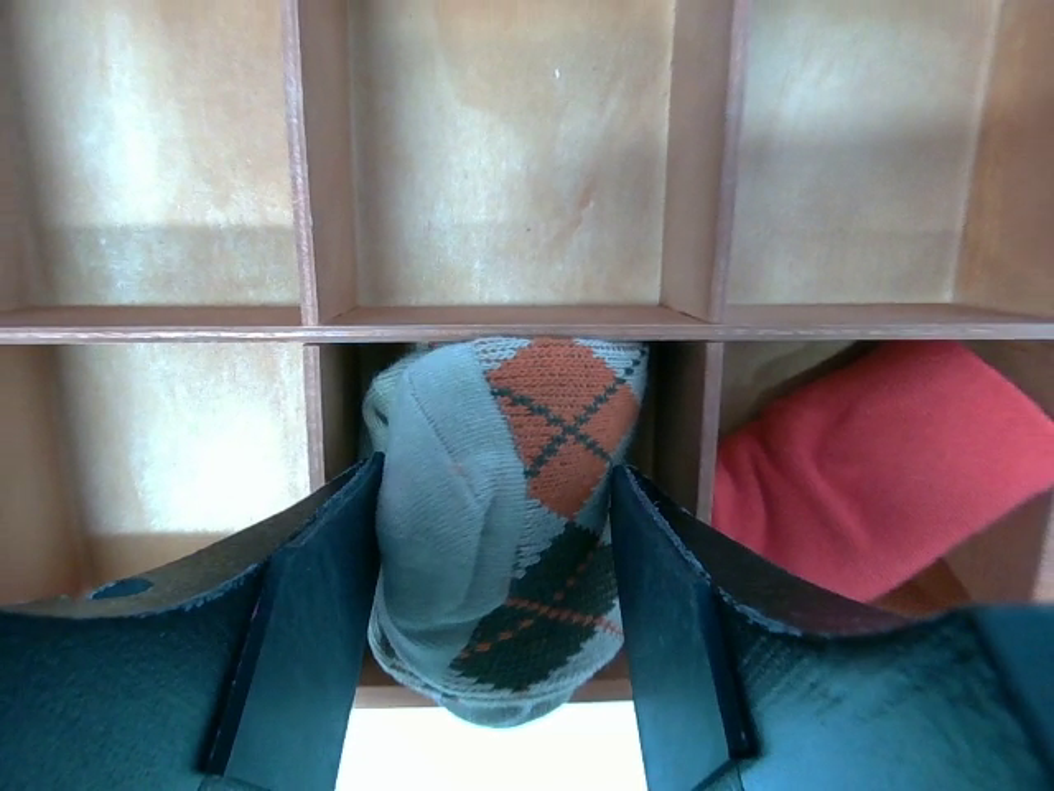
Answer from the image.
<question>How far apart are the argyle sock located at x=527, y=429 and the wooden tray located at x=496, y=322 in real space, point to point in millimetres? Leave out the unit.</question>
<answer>23</answer>
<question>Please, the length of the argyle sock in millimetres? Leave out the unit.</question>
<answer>80</answer>
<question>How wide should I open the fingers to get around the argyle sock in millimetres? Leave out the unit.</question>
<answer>47</answer>
